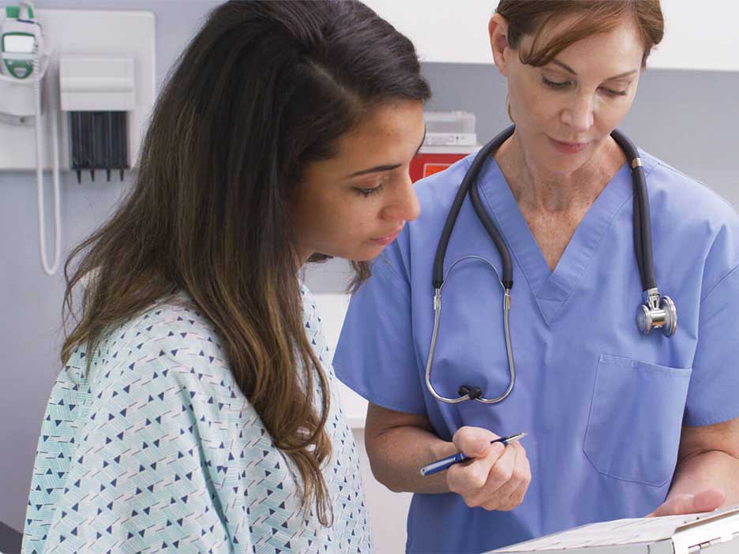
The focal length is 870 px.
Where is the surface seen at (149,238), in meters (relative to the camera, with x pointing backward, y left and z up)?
(-0.78, 0.20, 0.03)

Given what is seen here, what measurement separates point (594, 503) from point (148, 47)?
4.45ft

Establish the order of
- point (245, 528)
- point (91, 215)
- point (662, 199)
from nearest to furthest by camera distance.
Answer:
point (245, 528), point (662, 199), point (91, 215)

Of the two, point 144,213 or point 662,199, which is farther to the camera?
point 662,199

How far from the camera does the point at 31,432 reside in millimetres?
2037

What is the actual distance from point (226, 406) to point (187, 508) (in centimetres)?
9

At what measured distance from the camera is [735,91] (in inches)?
84.0

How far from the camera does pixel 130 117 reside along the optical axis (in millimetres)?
1877

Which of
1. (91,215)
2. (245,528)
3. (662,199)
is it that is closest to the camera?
(245,528)

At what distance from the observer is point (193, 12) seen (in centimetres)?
193

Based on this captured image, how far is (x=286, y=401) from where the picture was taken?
0.76 m

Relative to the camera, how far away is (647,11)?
0.98 metres

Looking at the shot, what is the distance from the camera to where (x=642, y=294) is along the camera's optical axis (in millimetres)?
1079

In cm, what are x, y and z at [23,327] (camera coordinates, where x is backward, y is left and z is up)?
(-199, 80, -12)

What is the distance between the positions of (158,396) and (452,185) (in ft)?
2.04

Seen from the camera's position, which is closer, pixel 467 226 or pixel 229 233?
pixel 229 233

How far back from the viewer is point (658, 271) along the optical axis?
1082mm

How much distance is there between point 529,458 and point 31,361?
4.48ft

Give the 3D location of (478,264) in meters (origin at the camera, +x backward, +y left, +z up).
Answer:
(-1.13, -0.14, 0.02)

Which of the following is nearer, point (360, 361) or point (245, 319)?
point (245, 319)

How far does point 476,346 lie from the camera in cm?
108

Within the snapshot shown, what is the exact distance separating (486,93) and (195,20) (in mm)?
694

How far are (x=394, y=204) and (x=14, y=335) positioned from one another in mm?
1466
